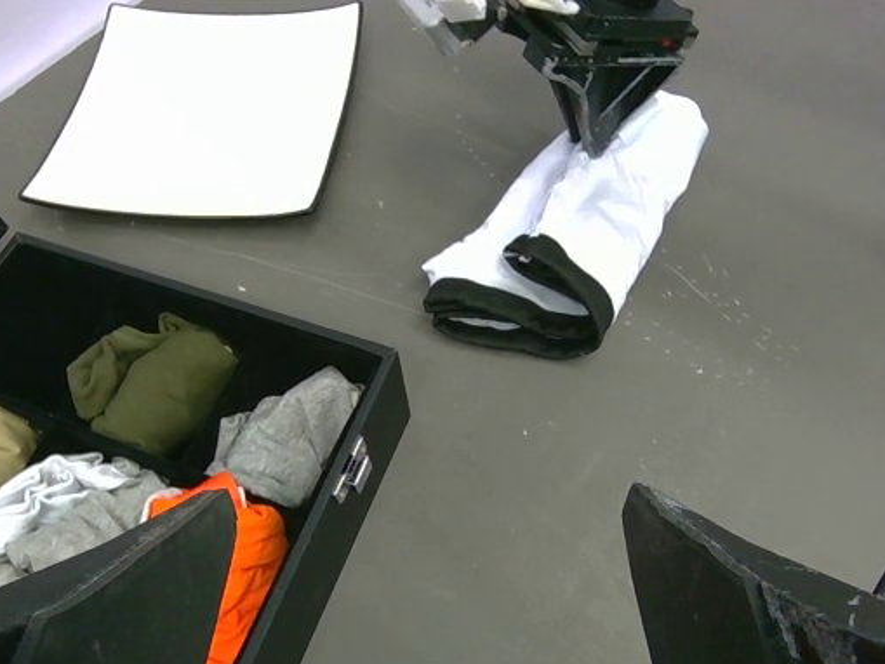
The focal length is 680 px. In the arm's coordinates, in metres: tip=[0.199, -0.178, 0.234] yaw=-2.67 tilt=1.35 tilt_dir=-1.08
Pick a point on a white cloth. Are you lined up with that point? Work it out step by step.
White cloth: at (47, 487)
Going straight down, the gripper lands at: (465, 653)
Gap right in the picture ≈ -0.203 m
Gap up in the picture ≈ 0.070 m
Picture right, in the arm's axes = (cos(yaw), sin(yaw)) = (cos(-2.67), sin(-2.67)) = (-0.891, -0.454)
Picture up, in the arm's axes = (-sin(yaw), cos(yaw)) = (0.454, -0.891)
Move = gap right * picture right + gap up * picture up = -0.203 * (-0.891, -0.454) + 0.070 * (0.454, -0.891) = (0.213, 0.030) m
Target = tip + move = (0.199, -0.178) + (0.213, 0.030) = (0.412, -0.148) m
Distance to move = sqrt(0.213^2 + 0.030^2) = 0.215 m
Lined up (within 0.02 m)? 0.215 >= 0.02, so no
